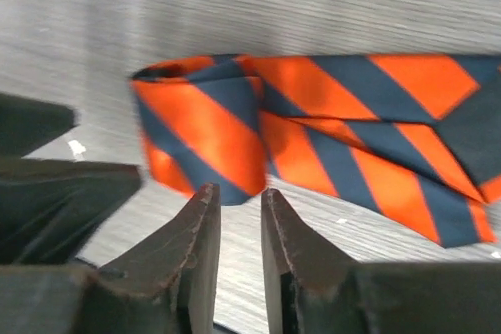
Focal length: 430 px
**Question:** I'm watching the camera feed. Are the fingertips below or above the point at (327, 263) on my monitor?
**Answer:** Above

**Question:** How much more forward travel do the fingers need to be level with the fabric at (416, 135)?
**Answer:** About 5 cm

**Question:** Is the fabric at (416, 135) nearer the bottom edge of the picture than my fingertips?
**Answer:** No

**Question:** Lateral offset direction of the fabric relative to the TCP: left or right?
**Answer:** Right

